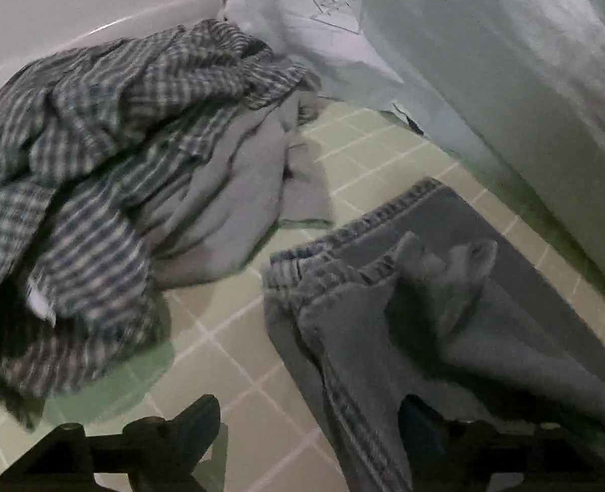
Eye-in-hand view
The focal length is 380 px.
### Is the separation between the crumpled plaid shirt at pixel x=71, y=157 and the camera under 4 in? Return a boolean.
False

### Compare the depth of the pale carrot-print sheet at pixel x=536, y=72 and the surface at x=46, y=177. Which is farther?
The pale carrot-print sheet at pixel x=536, y=72 is more distant.

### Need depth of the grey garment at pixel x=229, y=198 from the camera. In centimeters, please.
22.4 cm or so.

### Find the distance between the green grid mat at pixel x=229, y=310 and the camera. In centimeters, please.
19.7 cm, roughly.

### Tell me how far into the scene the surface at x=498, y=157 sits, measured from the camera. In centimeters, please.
27.2 cm from the camera.

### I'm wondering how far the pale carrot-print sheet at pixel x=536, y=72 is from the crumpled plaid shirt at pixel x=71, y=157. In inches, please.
~11.0 in

